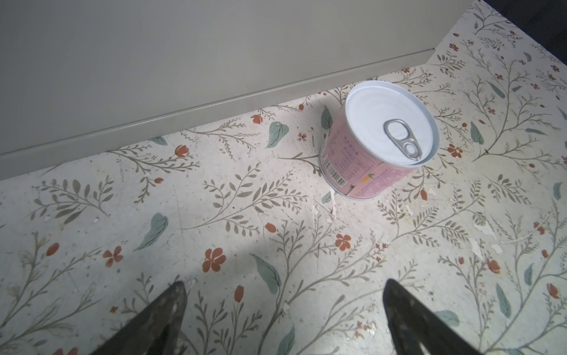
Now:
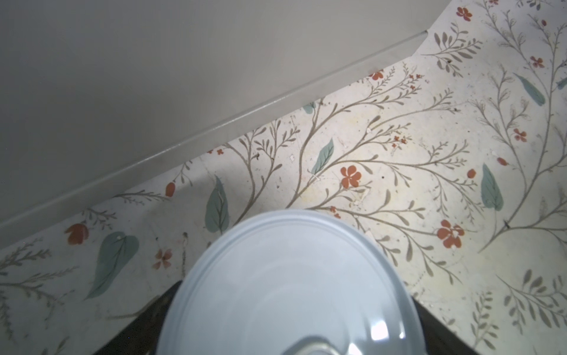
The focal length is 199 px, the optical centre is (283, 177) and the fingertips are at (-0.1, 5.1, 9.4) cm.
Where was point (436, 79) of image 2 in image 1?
[440, 77]
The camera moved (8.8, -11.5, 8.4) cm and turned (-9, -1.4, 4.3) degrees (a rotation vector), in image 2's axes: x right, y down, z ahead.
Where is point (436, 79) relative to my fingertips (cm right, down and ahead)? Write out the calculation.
Match in image 1: (440, 77)
Lens distortion: small, but non-square pixels can throw off triangulation
Depth by eye ≈ 17.0 cm
Right of the camera ≈ 13.1 cm
Down from the camera ≈ -7.9 cm
From the fingertips = (right, down, depth) − fingertips = (13.1, -7.9, 17.0) − (-0.1, 5.1, 9.4) = (13.2, -13.0, 7.6) cm
Between the fingers? no
